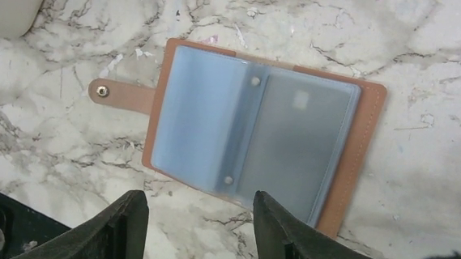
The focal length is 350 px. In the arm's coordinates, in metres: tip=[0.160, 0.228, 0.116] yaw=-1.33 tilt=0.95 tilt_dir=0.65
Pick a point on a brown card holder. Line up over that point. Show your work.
Brown card holder: at (138, 99)
Where the gripper would land: (272, 179)
Error right in the image ≈ -0.113 m
Error up in the image ≈ 0.061 m
Image right, in the arm's axes = (cos(yaw), sin(yaw)) = (cos(-1.33), sin(-1.33)) = (0.238, -0.971)
Image up, in the arm's axes = (-sin(yaw), cos(yaw)) = (0.971, 0.238)
Move = error right * image right + error up * image up = -0.113 * (0.238, -0.971) + 0.061 * (0.971, 0.238) = (0.032, 0.124) m
Target = tip + move = (0.160, 0.228) + (0.032, 0.124) = (0.192, 0.352) m
Length of the move = sqrt(0.032^2 + 0.124^2) = 0.128 m
Lined up before moving (within 0.02 m)? 0.128 >= 0.02, so no
